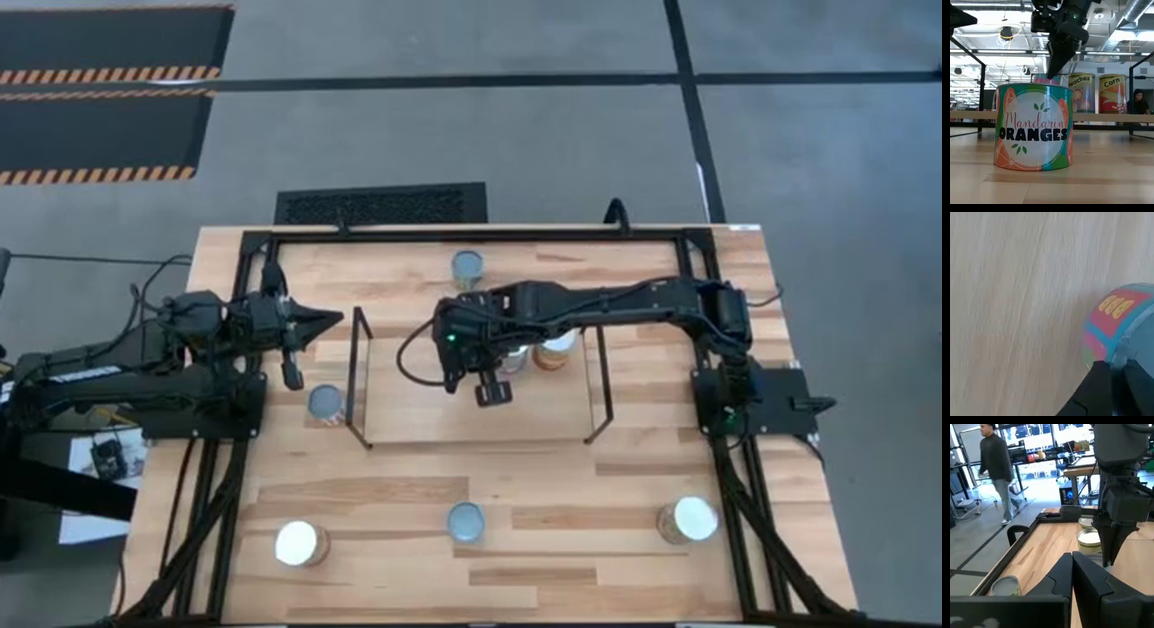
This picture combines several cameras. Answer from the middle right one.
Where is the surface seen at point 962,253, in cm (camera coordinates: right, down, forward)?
(-6.2, -4.2, 22.2)

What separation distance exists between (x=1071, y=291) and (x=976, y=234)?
7.9 centimetres

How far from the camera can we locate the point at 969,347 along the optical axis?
224mm

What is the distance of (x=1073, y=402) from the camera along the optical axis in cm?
7.3

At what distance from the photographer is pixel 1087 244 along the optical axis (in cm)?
23.0

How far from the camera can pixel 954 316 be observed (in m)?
0.22

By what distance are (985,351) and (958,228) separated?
0.09 metres

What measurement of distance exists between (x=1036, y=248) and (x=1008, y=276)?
29mm

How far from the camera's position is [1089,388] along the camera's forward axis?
8.0 cm

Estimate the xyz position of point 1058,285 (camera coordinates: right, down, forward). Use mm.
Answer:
(6, -21, 229)

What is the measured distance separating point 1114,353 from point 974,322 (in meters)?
0.14

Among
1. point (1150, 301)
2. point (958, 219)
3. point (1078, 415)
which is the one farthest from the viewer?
point (958, 219)

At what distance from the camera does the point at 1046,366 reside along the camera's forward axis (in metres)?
0.23

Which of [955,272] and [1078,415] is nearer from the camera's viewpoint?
[1078,415]

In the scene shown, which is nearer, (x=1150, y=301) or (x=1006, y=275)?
(x=1150, y=301)

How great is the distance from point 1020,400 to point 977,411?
32 mm

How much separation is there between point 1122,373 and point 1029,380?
0.470ft

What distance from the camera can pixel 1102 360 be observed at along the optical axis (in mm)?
114

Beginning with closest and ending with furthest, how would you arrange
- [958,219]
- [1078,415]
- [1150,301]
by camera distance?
1. [1078,415]
2. [1150,301]
3. [958,219]

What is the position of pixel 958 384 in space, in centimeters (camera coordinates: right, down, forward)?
(-6.7, 5.1, 22.4)

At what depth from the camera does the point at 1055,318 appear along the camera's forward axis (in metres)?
0.23

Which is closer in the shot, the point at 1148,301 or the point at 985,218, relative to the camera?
the point at 1148,301

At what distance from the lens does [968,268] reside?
0.729ft
